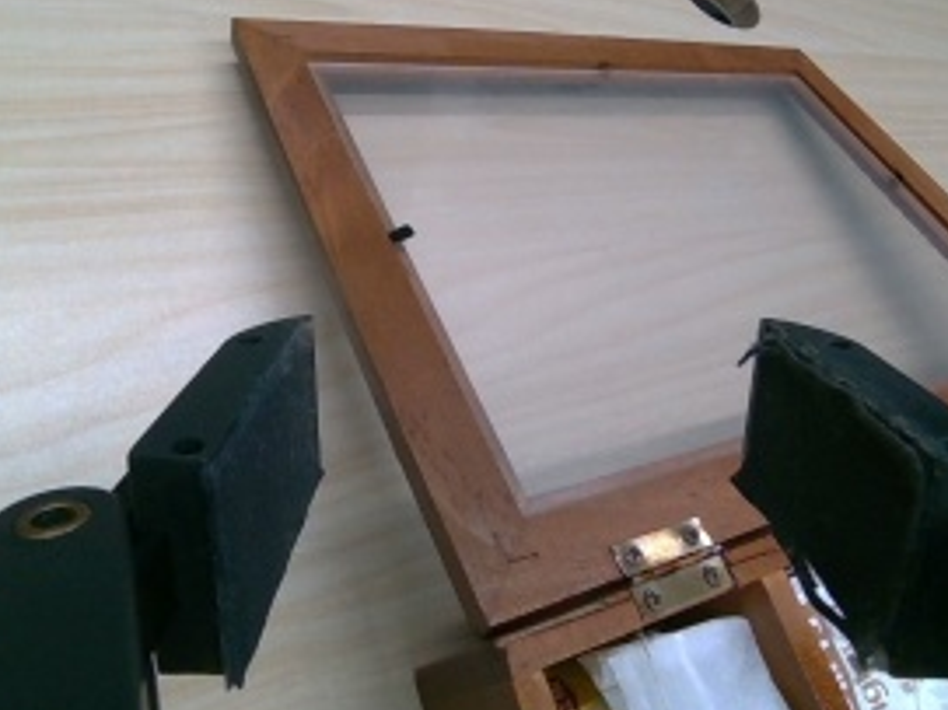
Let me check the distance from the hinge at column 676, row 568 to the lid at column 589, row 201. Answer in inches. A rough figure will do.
6 inches

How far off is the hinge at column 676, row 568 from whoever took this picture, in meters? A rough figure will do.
0.15 meters

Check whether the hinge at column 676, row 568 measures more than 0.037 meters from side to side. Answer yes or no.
no

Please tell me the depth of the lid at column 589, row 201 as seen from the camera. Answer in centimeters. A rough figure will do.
27 centimeters

